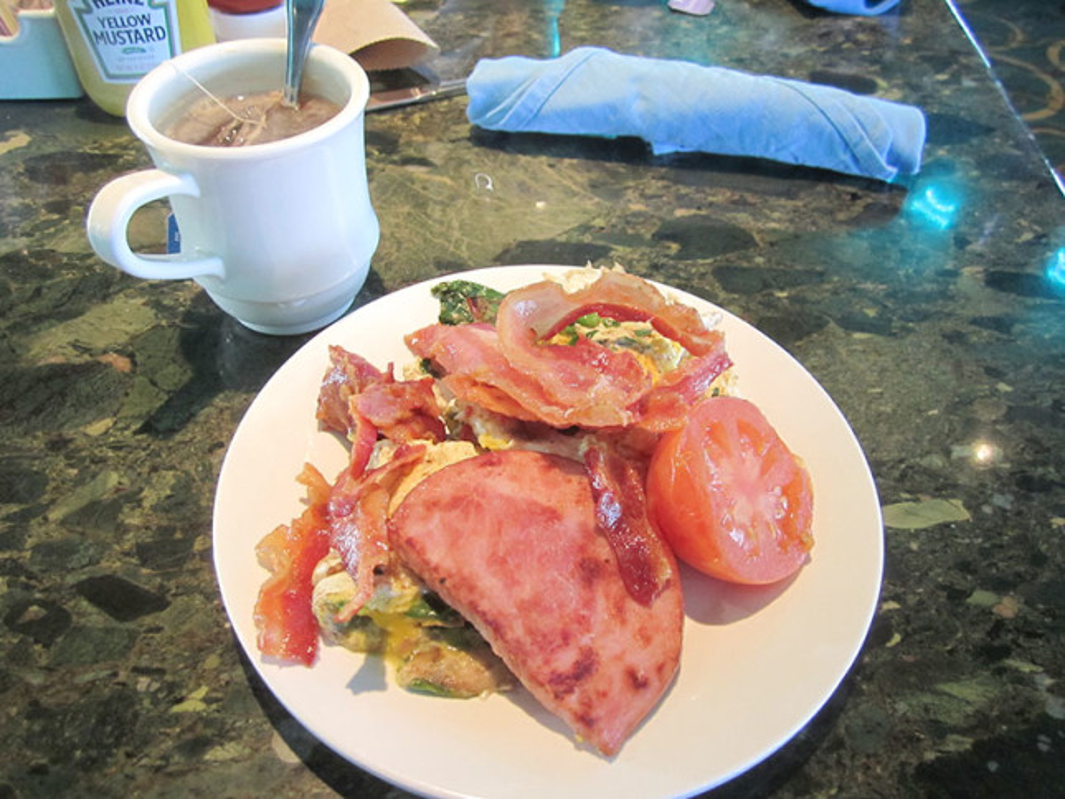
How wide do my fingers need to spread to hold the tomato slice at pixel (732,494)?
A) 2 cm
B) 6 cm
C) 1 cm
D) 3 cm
B

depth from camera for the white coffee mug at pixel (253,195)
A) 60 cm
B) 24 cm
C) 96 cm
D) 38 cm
D

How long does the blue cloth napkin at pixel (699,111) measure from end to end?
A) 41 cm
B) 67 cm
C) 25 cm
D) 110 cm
C

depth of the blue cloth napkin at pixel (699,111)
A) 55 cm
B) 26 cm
A

